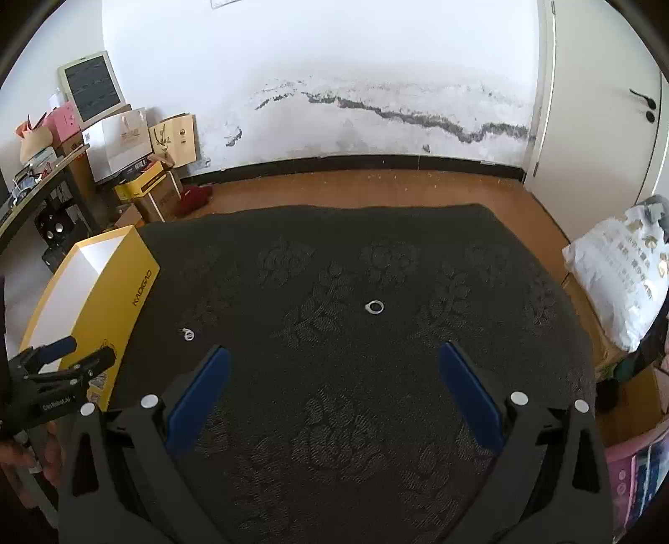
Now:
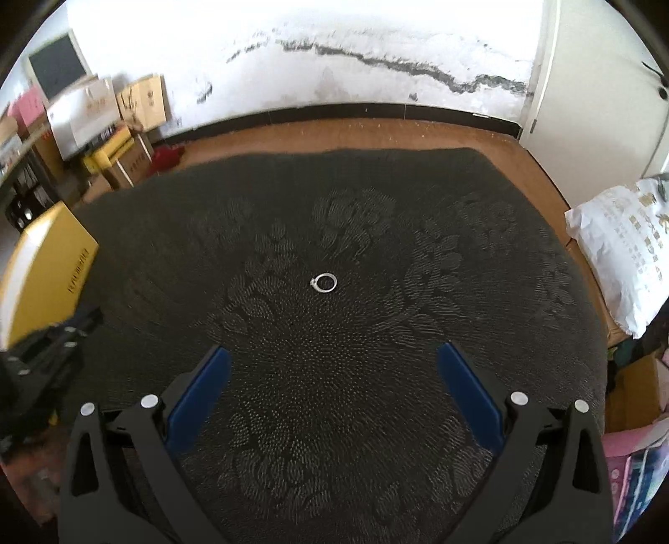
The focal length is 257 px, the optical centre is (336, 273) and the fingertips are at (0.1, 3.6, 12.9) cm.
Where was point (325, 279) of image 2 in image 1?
[374, 305]
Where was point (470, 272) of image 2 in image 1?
[475, 298]
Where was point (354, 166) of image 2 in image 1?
[390, 222]
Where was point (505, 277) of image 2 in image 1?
[502, 301]
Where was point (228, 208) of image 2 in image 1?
[291, 250]
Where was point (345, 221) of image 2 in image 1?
[386, 264]
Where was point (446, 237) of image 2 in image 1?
[458, 275]
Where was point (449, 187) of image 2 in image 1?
[460, 237]
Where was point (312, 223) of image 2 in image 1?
[361, 264]
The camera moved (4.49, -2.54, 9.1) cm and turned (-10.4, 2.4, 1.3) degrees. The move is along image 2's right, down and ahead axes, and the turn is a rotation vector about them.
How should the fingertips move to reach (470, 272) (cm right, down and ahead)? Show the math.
Same point in image 1: (475, 298)
Lens distortion: too large to triangulate
Estimated depth: about 22.2 cm
Right of the camera: about 12.9 cm
Down from the camera: about -0.1 cm
From the fingertips = (right, down, depth) - fingertips = (12.9, -0.1, 22.2) - (0.1, 3.6, 12.9) = (12.8, -3.7, 9.3) cm
Between the fingers? no
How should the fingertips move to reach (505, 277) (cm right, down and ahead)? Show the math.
Same point in image 1: (502, 301)
Lens distortion: too large to triangulate
Estimated depth: about 21.6 cm
Right of the camera: about 16.9 cm
Down from the camera: about 0.4 cm
From the fingertips = (right, down, depth) - fingertips = (16.9, 0.4, 21.6) - (0.1, 3.6, 12.9) = (16.8, -3.2, 8.7) cm
Between the fingers? no
